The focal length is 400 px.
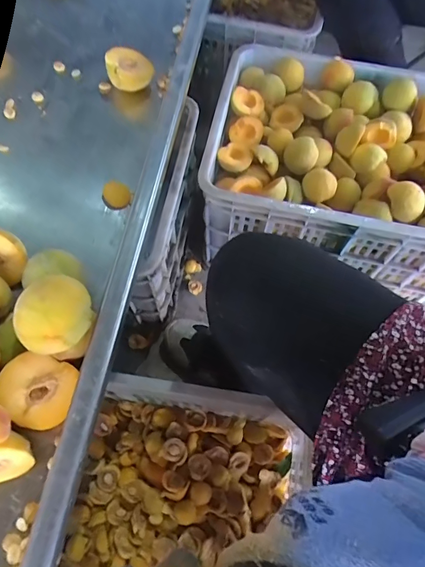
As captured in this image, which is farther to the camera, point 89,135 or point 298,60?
point 298,60

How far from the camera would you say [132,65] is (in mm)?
488

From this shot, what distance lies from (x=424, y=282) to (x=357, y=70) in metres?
0.434

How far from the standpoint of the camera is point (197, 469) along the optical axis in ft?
1.835

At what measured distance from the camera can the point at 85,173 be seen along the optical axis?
19.30 inches

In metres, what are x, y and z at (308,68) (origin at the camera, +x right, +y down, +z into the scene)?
(0.201, -0.451, 0.840)

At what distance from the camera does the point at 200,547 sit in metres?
0.532

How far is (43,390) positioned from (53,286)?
0.306 ft

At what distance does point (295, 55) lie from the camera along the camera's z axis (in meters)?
0.775

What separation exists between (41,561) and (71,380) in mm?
129

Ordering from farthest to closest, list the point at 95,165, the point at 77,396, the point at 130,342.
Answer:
the point at 130,342 → the point at 95,165 → the point at 77,396

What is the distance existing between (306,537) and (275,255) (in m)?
0.242

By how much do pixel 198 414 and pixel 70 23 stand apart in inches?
22.77

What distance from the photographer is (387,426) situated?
1.060ft

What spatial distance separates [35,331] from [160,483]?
0.345 m

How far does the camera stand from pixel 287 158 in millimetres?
734

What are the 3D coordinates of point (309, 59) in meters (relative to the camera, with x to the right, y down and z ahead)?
(0.198, -0.458, 0.818)

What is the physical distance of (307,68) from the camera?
2.766ft

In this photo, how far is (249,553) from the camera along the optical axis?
19.8 centimetres

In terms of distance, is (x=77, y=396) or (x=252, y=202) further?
(x=252, y=202)

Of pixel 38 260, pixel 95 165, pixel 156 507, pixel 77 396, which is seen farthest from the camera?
pixel 156 507

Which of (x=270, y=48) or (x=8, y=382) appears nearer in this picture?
(x=8, y=382)

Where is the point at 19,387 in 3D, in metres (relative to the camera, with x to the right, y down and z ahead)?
(-0.160, 0.087, 0.333)
